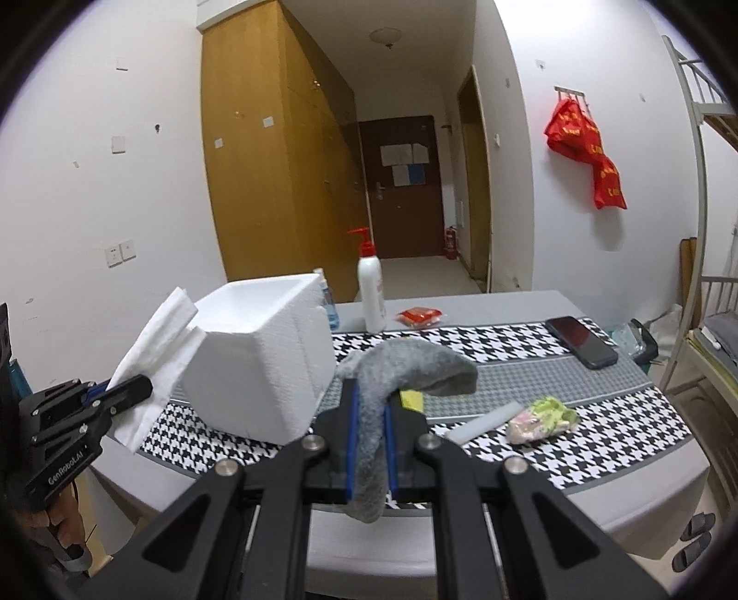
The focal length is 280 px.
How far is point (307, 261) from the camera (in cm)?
164.5
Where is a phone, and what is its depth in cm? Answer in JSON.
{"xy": [581, 342], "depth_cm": 39.3}
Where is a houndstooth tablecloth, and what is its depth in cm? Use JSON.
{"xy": [600, 425], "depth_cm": 24.8}
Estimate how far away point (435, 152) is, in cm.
336.3
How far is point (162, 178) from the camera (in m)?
1.071
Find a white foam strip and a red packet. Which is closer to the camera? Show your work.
White foam strip: pixel (485, 420), depth ~ 30.0 cm
Red packet: pixel (420, 316), depth ~ 54.6 cm
Depths: 30.0 < 54.6
Answer: white foam strip
